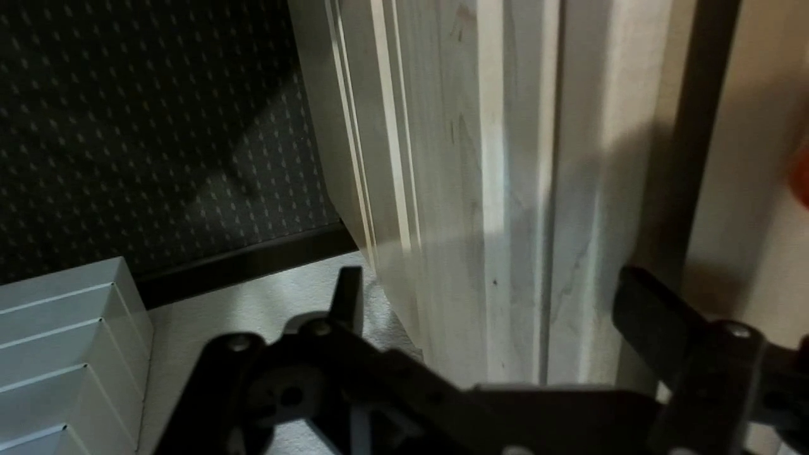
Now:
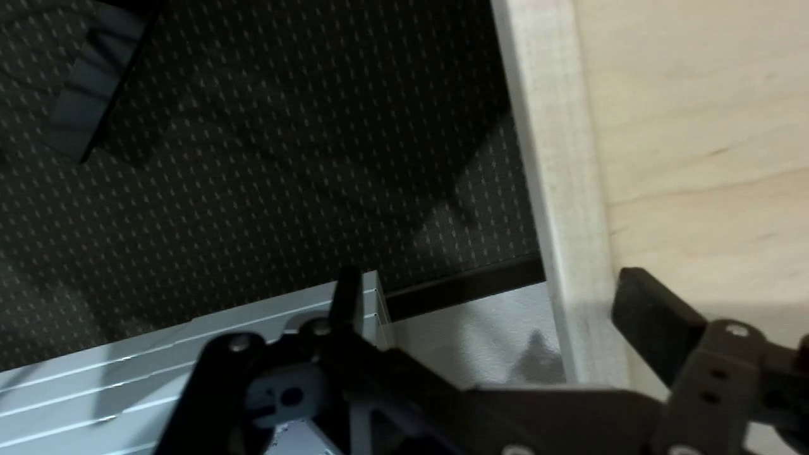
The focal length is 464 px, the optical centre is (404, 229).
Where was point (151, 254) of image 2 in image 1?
out of view
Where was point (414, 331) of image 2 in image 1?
[180, 316]
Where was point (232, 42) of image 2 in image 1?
out of view
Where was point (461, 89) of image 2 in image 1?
[235, 45]
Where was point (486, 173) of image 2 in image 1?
[268, 142]
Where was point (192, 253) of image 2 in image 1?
out of view
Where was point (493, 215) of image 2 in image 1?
[278, 188]
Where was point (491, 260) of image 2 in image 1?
[277, 234]
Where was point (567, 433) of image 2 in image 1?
on the gripper
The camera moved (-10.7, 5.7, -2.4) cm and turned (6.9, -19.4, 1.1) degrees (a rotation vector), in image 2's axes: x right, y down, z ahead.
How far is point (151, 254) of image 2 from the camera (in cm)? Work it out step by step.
Match in image 1: out of view, so can't triangulate
Estimated depth ≈ 88.1 cm
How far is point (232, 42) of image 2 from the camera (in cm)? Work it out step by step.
Match in image 1: out of view, so can't triangulate
Estimated depth ≈ 77.6 cm
